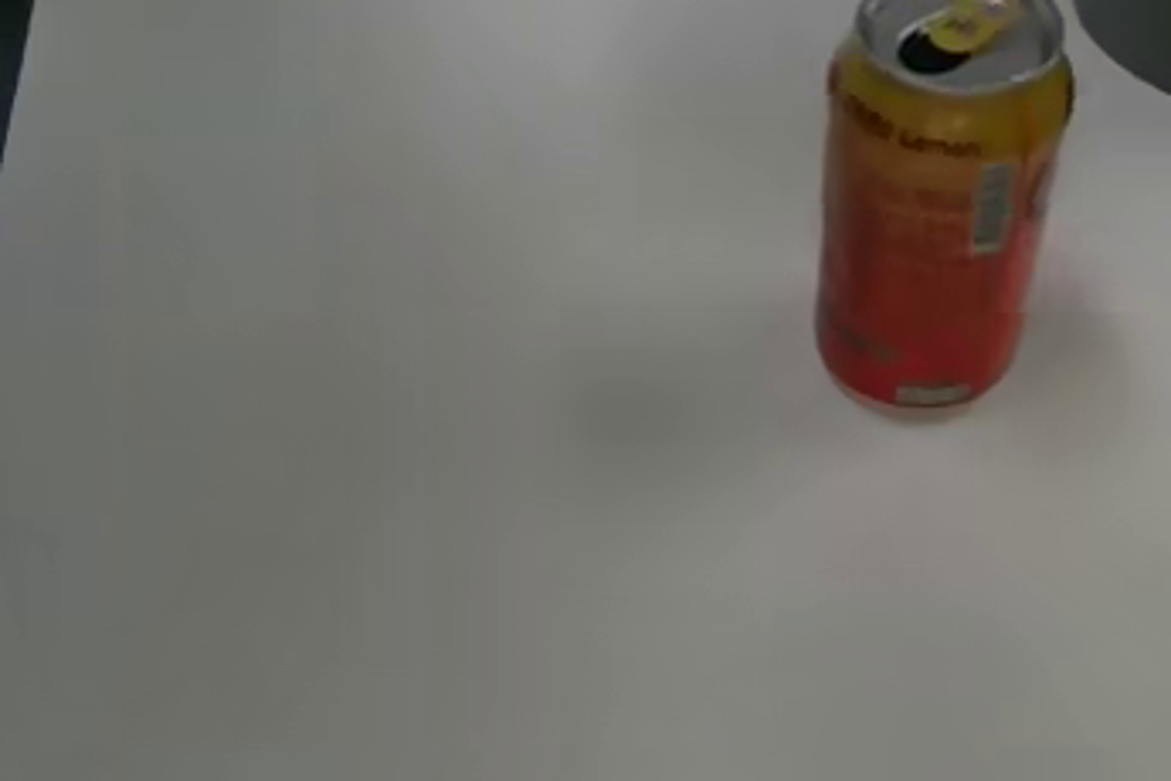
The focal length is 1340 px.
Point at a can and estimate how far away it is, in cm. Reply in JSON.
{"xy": [945, 117], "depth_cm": 33.5}
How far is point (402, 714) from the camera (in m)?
0.37
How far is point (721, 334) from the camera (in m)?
0.45
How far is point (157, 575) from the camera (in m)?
0.39
